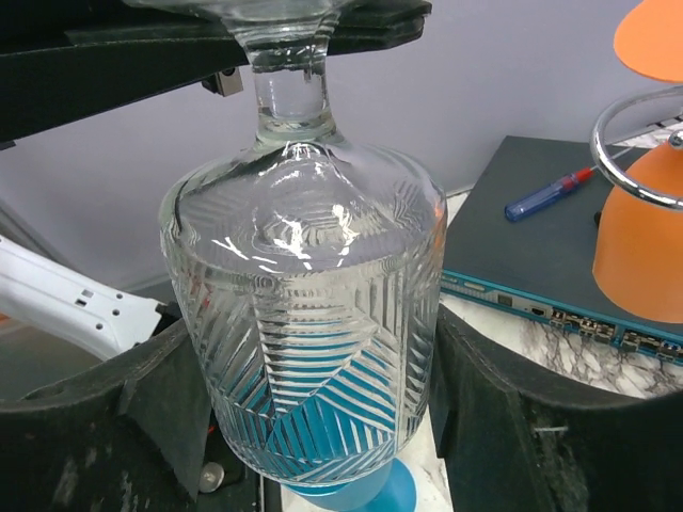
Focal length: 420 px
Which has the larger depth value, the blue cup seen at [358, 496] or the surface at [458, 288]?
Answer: surface at [458, 288]
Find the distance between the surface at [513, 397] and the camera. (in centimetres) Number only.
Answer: 7.0
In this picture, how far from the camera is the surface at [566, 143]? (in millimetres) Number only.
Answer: 590
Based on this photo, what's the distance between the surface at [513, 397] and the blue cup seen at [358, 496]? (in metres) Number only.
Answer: 0.233
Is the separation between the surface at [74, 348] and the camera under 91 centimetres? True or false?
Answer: true
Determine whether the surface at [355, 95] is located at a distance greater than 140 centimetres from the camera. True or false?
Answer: false
